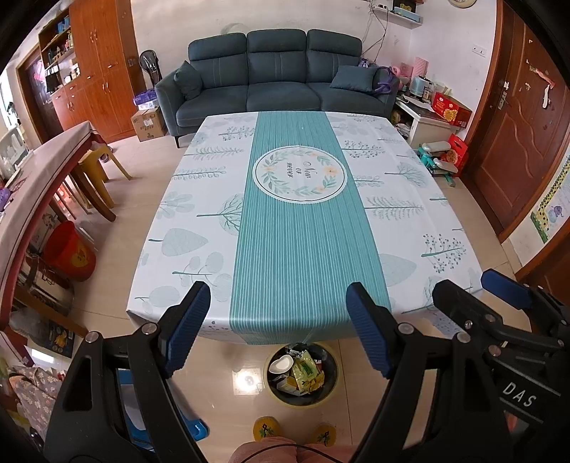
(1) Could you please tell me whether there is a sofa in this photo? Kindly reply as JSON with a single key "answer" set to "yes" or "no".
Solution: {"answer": "yes"}
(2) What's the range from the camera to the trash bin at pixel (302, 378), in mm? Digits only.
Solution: 607
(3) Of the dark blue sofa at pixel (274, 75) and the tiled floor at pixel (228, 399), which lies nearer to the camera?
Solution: tiled floor
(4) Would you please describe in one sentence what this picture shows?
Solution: Two black gripper jaws reach into a home's living area, where a table with a leaf-patterned cloth stands in front of a dark sofa, with a bin of rubbish on the floor below.
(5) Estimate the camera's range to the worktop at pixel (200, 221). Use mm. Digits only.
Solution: 389
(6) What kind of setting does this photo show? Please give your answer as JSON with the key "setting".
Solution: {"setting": "a room in a home"}
